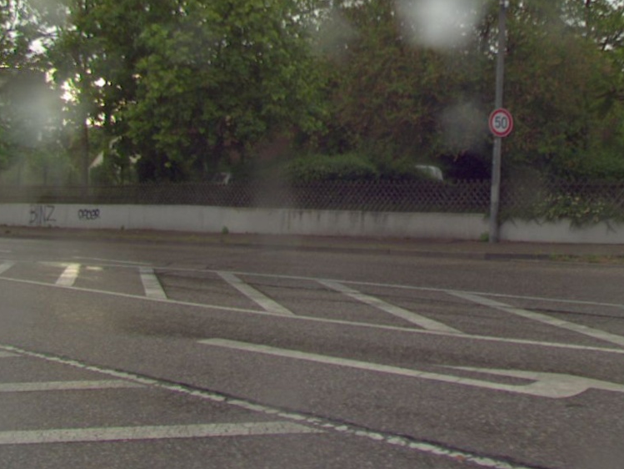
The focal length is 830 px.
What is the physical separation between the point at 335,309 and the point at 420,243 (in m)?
9.58

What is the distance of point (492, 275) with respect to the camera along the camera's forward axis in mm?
13190

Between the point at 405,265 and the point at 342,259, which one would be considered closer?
the point at 405,265

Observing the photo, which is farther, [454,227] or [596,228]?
[454,227]

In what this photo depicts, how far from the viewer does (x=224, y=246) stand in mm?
20803

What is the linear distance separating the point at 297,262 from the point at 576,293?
682cm

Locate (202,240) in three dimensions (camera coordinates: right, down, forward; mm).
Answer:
(-2951, 144, 22622)

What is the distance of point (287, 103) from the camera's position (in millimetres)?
25478

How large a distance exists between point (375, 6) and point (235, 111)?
20.5ft

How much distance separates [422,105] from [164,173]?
1315 centimetres

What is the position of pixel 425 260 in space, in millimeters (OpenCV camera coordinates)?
(2232, 491, 16249)

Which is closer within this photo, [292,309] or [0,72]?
[292,309]

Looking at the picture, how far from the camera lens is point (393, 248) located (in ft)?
56.8

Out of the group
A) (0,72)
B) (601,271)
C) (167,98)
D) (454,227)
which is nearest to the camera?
(601,271)

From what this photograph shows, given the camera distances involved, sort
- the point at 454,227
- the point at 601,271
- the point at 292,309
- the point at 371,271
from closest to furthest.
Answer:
the point at 292,309
the point at 601,271
the point at 371,271
the point at 454,227

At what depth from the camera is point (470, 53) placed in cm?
1952

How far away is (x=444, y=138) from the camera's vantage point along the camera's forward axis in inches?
753

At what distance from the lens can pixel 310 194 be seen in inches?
973

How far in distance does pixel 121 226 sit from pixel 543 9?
15335mm

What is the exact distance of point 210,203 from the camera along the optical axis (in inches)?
986

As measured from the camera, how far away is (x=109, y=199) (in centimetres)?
3341

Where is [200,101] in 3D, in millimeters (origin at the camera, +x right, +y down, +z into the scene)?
(-3349, -3901, 25002)

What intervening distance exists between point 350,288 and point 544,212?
686 cm
